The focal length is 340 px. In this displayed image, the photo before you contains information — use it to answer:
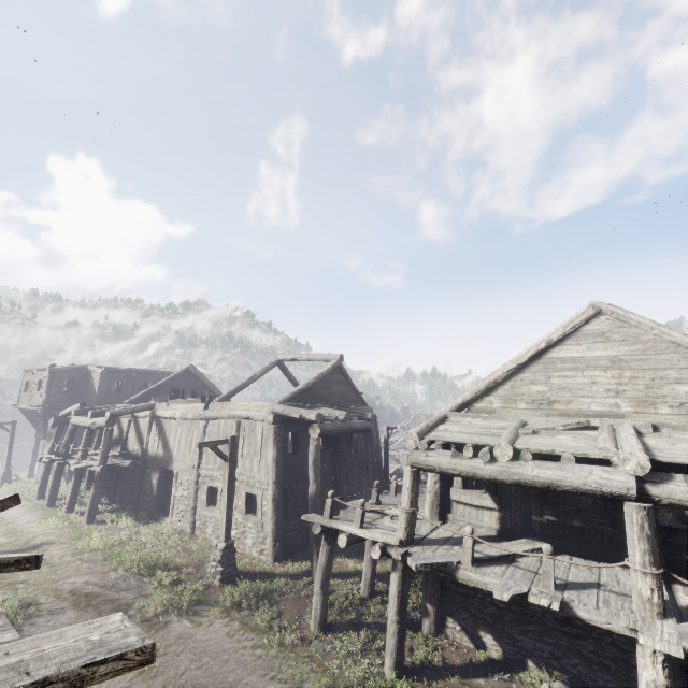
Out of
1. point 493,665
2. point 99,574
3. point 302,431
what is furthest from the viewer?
point 302,431

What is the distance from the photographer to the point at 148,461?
18.7 metres

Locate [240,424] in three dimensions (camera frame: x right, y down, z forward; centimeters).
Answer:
(-471, 364, 1563)

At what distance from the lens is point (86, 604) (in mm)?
10039

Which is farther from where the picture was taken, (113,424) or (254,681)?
(113,424)

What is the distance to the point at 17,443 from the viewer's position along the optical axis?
6825cm

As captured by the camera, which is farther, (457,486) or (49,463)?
(49,463)

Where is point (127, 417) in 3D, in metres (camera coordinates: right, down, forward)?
(-13.13, 4.47, 20.86)

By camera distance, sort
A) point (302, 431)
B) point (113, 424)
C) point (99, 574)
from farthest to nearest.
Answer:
point (113, 424) > point (302, 431) > point (99, 574)

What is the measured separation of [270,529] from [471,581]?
8.49 m

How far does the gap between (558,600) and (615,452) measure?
2946 millimetres

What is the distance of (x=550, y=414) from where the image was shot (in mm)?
9398

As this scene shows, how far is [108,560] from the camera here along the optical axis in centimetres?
1267

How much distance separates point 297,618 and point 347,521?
10.4 ft

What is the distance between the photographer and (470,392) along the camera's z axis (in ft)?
34.9

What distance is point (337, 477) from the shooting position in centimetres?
1748

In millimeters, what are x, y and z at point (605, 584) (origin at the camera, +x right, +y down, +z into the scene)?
(5175, 4750, 6801)

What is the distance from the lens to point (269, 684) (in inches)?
293

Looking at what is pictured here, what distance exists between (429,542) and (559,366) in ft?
19.1

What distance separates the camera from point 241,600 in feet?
35.0

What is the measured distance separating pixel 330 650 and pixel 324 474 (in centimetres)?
822

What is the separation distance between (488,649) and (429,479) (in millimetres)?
4177

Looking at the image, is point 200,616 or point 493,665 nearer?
point 493,665
